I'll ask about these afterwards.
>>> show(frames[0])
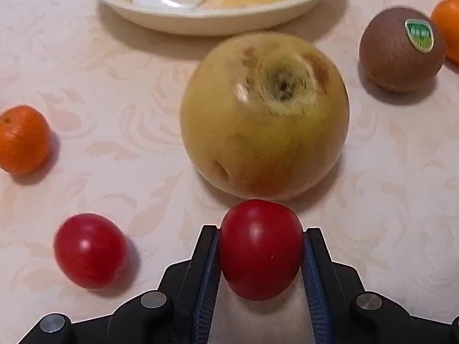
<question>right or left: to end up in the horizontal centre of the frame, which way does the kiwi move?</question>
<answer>left</answer>
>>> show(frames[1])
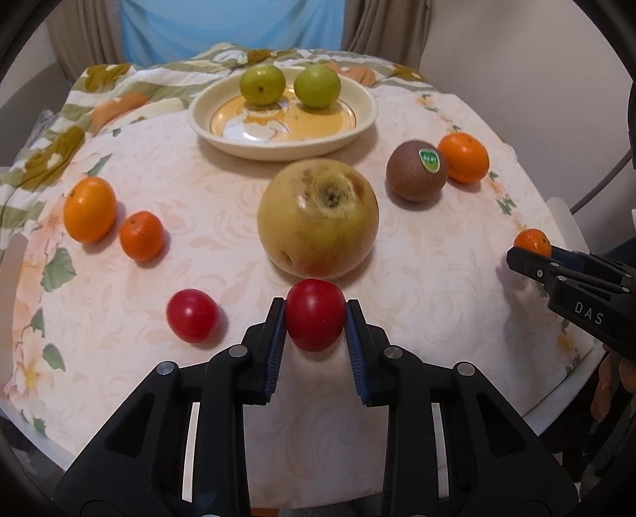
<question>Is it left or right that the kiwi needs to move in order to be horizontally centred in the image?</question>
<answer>left</answer>
